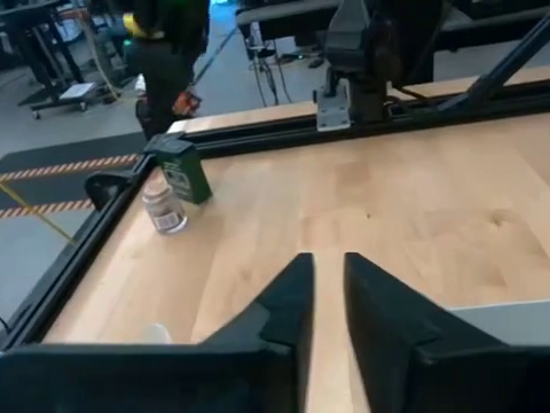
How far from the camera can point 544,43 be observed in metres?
0.470

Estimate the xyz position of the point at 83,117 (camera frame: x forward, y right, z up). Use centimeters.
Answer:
(360.4, -182.3, 84.5)

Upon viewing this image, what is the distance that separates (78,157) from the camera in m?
2.867

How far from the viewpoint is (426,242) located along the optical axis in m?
0.367

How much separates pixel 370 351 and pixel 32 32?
4.760 metres

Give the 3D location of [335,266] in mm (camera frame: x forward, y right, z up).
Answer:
(368, 60, -60)

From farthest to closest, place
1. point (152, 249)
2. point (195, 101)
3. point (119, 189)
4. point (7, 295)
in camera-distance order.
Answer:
1. point (195, 101)
2. point (7, 295)
3. point (119, 189)
4. point (152, 249)

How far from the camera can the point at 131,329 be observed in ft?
1.175

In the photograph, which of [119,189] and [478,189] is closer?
[478,189]

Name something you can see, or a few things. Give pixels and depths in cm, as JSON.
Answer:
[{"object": "box", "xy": [185, 172], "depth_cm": 48.0}]

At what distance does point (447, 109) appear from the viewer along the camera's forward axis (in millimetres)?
532

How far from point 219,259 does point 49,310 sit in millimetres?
178

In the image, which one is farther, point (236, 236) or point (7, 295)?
point (7, 295)

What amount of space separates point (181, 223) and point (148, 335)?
160 millimetres

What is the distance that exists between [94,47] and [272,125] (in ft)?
13.278

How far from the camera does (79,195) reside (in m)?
2.379

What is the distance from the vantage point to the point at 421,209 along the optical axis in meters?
0.409

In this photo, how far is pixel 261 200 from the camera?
488mm
